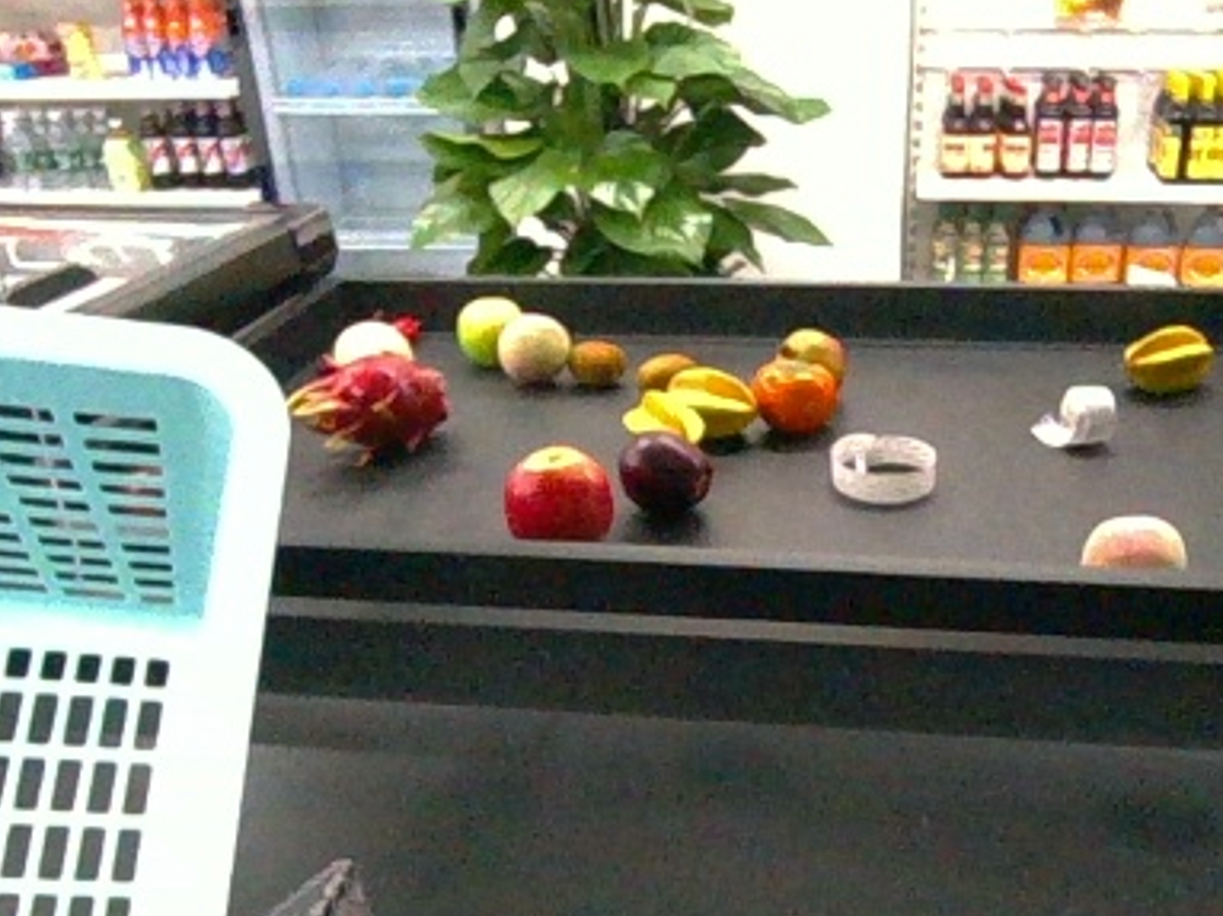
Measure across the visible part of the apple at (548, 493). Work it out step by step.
True span ≈ 8.8 cm
Edges: (506, 493), (611, 493)
Span in the image = 611 - 506 = 105 px
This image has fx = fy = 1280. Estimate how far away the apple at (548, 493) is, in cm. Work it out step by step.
Distance from the camera = focal length * true span / span in the image = 1280 * 8.8 / 105 = 107.3 cm
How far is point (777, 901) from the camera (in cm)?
73.6
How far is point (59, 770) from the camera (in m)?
0.495
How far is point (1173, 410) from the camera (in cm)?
134.4
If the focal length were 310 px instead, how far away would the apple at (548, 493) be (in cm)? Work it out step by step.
Distance from the camera = focal length * true span / span in the image = 310 * 8.8 / 105 = 26.0 cm
